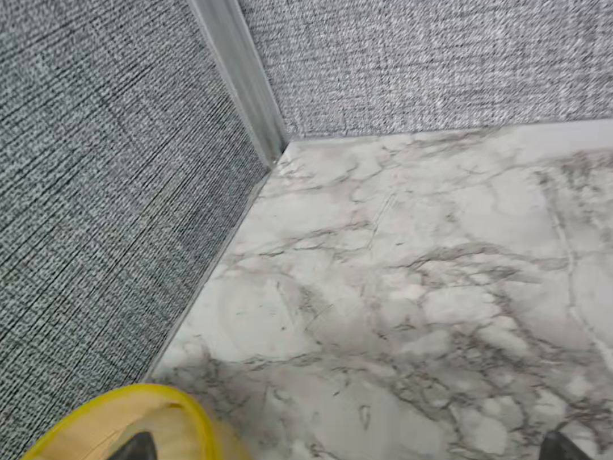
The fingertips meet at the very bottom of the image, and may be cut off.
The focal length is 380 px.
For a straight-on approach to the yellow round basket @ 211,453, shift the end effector 69 mm left and 108 mm down.
